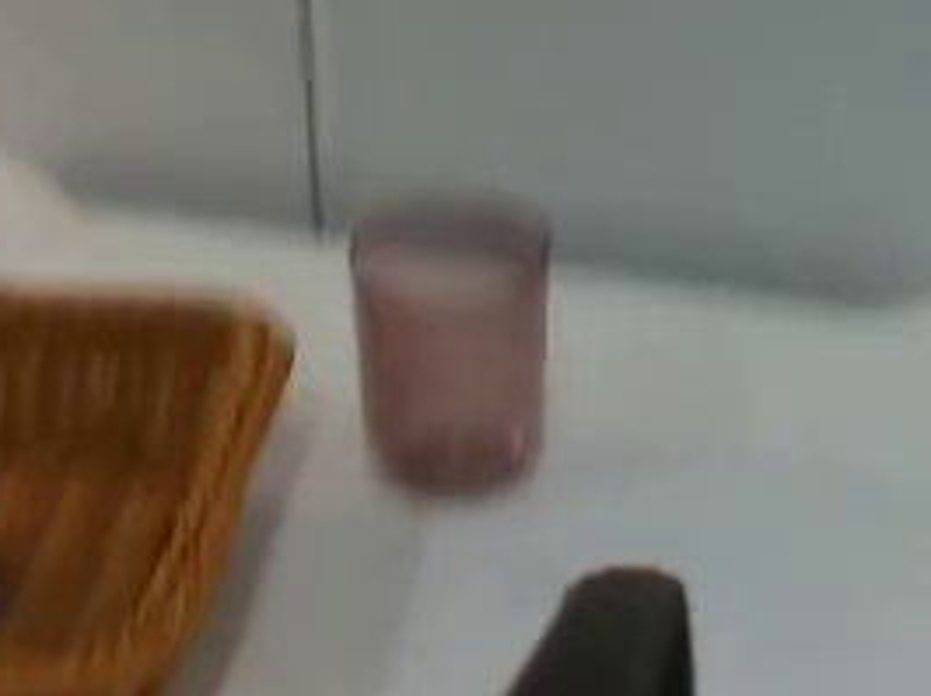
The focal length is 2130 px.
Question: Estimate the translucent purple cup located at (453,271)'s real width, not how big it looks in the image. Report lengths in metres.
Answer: Approximately 0.061 metres.

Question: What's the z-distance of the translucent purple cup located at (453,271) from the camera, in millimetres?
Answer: Approximately 754 millimetres.

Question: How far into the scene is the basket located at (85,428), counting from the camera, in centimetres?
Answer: Approximately 74.8 centimetres.

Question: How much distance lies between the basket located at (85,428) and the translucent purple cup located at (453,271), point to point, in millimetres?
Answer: Approximately 138 millimetres.

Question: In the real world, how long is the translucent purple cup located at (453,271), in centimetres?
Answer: Approximately 10.2 centimetres.

